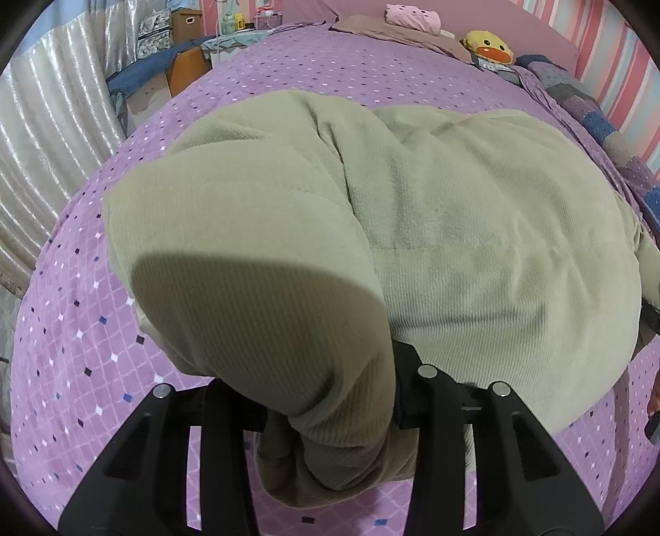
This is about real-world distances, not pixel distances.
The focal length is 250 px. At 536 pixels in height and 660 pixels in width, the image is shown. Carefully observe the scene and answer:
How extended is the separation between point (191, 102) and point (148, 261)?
1.637ft

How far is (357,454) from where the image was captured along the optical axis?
61 mm

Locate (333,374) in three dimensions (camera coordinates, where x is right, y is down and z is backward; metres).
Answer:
(0.001, 0.025, -0.054)

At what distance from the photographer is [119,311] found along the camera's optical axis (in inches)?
6.46

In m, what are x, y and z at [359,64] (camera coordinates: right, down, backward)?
(0.074, -0.501, -0.496)

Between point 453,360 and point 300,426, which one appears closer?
point 300,426

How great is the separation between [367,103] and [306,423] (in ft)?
1.473

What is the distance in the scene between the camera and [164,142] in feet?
0.953

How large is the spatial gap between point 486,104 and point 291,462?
0.751 m

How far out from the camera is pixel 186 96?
39.4 cm

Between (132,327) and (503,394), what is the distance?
0.796ft

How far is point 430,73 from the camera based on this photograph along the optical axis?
537 millimetres

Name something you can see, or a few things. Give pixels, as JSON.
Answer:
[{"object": "purple diamond-patterned bedspread", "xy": [74, 330]}, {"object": "large pale green ribbed garment", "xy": [474, 230]}]

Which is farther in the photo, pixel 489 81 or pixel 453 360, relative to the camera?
pixel 489 81

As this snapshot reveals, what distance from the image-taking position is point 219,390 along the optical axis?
66 millimetres

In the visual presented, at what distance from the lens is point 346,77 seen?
17.13 inches

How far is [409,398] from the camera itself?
0.067 m

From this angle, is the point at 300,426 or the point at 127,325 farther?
the point at 127,325
